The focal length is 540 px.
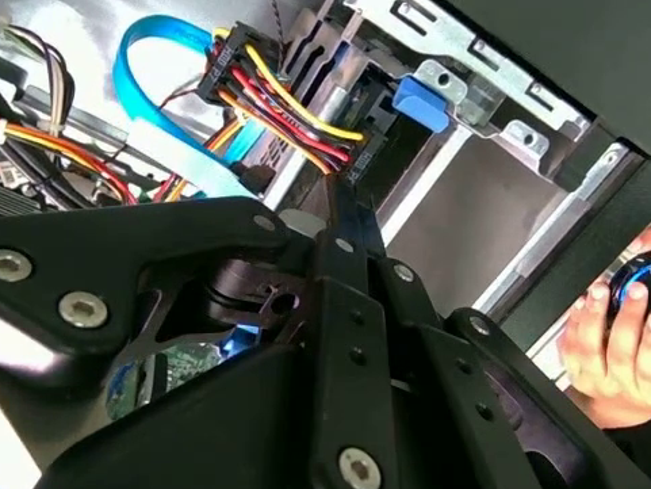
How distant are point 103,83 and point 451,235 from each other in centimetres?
20.2

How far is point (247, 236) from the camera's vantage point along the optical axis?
10.6 centimetres

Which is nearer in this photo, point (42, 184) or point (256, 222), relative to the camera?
point (256, 222)

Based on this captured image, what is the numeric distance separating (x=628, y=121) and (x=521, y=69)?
3.7 cm

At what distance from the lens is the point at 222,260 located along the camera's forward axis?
0.341 ft

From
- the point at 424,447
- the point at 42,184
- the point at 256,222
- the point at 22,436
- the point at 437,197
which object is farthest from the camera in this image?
the point at 437,197

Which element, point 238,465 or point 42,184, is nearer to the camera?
point 238,465

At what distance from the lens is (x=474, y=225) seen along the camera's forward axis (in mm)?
241

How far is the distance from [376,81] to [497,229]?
0.09m

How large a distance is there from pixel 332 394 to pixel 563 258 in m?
0.13

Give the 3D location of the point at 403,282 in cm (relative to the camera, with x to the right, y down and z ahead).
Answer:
(1.8, 0.9, 12.5)

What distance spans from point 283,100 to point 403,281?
6.6 cm

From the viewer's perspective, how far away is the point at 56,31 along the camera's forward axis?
10.63 inches

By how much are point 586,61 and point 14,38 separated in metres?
0.23

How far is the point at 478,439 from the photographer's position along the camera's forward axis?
7.8 centimetres

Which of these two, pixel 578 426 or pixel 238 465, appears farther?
pixel 578 426

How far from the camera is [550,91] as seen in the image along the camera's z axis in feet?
0.50

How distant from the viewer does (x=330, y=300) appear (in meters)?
0.09

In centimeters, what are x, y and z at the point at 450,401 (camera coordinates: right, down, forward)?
(2.0, 2.5, 8.5)

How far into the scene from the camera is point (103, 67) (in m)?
0.28

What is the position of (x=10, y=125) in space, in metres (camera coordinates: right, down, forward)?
(-0.118, -0.044, 0.193)

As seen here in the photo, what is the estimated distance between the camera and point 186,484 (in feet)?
0.20

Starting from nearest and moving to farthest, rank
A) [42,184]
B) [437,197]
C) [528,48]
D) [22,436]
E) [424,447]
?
[22,436], [424,447], [528,48], [42,184], [437,197]
